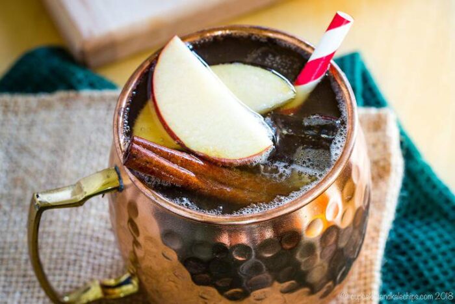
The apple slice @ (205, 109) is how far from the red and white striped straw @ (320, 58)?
~42 millimetres.
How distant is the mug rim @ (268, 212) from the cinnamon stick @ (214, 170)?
~26 millimetres.
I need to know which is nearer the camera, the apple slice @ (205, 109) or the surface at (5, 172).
The apple slice @ (205, 109).
